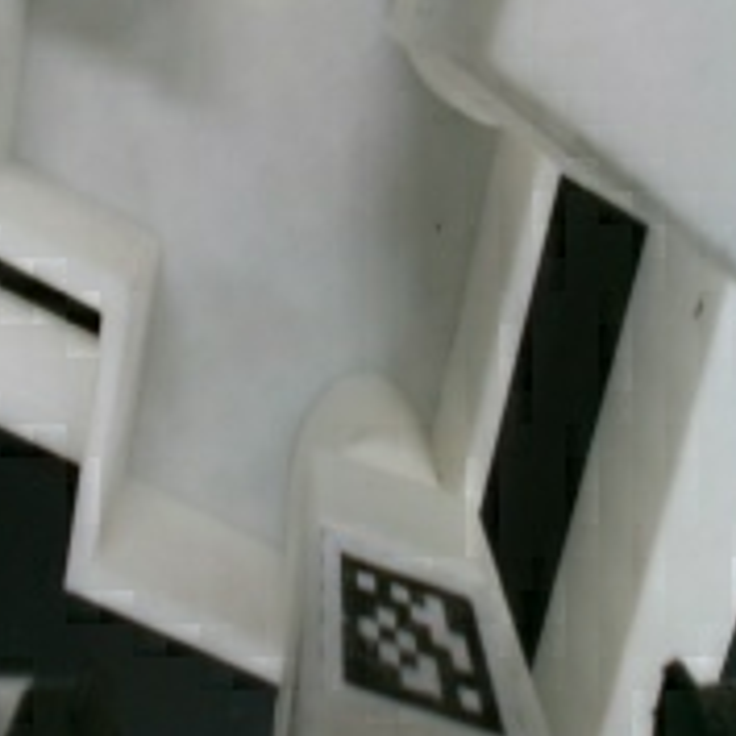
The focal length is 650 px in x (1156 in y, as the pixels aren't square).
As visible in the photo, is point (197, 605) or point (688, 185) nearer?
point (688, 185)

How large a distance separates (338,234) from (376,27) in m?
0.03

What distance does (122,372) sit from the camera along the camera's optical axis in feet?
0.40

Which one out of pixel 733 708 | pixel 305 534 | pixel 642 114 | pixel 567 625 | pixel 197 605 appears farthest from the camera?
pixel 567 625

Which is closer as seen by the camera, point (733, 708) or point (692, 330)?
point (733, 708)

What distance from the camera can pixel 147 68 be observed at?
0.13 metres

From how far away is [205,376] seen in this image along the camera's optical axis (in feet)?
0.47

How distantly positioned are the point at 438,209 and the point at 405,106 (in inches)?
0.57

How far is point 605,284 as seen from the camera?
0.495 feet

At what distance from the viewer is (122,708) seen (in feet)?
0.51

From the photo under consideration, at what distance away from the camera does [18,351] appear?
0.408 ft

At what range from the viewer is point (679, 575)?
0.13m

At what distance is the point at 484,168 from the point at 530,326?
0.02 meters

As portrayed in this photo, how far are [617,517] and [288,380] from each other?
7.3 centimetres

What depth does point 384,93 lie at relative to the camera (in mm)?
139

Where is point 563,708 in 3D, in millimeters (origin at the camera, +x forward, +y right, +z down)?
(150, 44, 43)

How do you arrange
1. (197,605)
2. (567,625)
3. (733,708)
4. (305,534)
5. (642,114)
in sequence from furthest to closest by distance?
(567,625), (197,605), (305,534), (733,708), (642,114)

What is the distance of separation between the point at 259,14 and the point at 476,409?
62 mm

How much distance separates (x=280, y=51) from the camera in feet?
0.44

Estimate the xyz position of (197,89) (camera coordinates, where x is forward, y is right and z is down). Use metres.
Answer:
(0.135, -0.035, -0.032)

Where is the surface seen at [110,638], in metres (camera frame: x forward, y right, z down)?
(0.152, -0.061, 0.036)

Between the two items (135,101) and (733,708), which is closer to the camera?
(733,708)

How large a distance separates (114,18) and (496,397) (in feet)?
0.28
